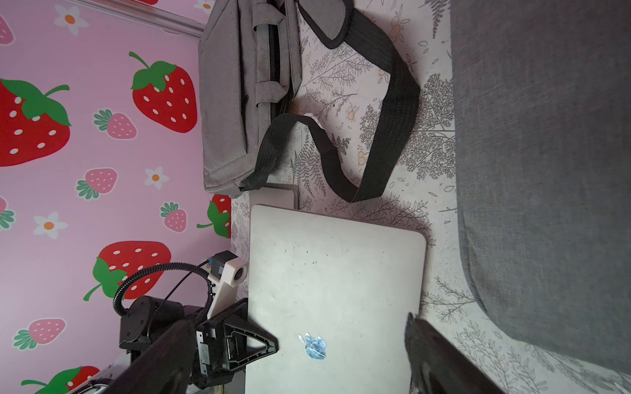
depth at the spot at pixel (272, 331): 309 mm
camera depth of the spot at pixel (492, 219): 176 mm
nearer of the spot at pixel (246, 68) and the spot at pixel (552, 63): the spot at pixel (552, 63)
the spot at pixel (57, 367) vs the spot at pixel (270, 266) closest: the spot at pixel (270, 266)
direct distance the spot at pixel (272, 331)–the spot at pixel (552, 63): 338 mm
camera range to the spot at pixel (571, 310): 147 mm
